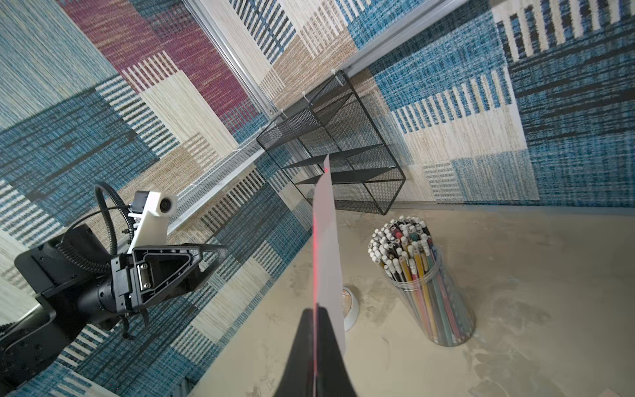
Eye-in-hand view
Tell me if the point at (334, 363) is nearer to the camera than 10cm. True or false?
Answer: True.
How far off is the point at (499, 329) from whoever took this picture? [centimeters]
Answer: 31.7cm.
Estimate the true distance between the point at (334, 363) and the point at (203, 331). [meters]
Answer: 0.809m.
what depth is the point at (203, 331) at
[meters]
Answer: 0.701m.
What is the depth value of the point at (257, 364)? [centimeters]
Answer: 53.9cm.
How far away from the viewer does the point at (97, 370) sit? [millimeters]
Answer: 569mm.
